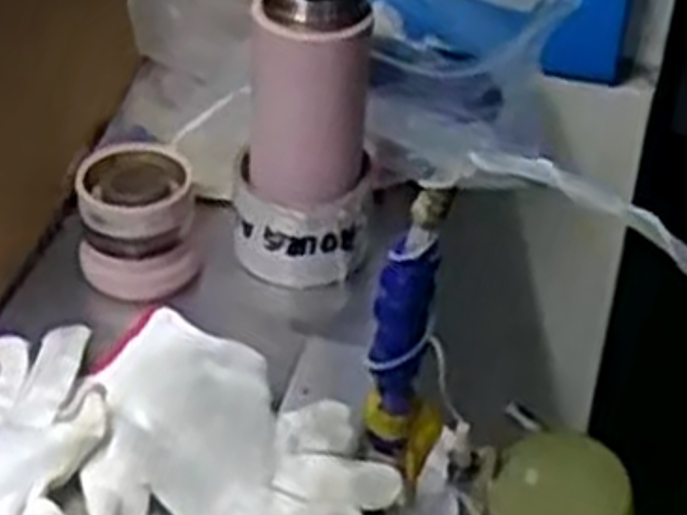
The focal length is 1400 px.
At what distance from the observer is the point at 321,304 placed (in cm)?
82.4

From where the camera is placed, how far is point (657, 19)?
103.1 cm

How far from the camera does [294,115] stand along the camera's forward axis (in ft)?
2.556

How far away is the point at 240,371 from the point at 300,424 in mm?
41

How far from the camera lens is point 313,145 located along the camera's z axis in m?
0.790

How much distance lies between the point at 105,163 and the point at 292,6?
0.512 feet

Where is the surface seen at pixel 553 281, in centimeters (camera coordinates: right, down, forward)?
(15.7, 1.8, 105.6)

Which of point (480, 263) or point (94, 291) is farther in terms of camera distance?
point (480, 263)

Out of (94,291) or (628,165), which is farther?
(628,165)

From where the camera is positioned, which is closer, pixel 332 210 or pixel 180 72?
pixel 332 210

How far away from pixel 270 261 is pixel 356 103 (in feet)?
0.345

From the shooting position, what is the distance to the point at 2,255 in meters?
0.801

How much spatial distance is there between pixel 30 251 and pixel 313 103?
194 mm

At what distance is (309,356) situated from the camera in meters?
0.769

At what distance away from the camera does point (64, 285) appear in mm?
816

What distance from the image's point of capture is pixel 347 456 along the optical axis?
2.251 ft

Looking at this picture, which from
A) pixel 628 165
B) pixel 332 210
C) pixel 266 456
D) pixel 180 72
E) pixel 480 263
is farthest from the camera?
pixel 480 263

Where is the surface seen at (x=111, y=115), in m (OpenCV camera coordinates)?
(-0.147, -0.090, 0.885)

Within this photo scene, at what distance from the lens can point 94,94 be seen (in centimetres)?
87.6

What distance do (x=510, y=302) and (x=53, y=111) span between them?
0.556 m

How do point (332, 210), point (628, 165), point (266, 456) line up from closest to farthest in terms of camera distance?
point (266, 456), point (332, 210), point (628, 165)

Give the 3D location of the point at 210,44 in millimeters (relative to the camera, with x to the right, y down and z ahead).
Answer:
(-88, -142, 928)
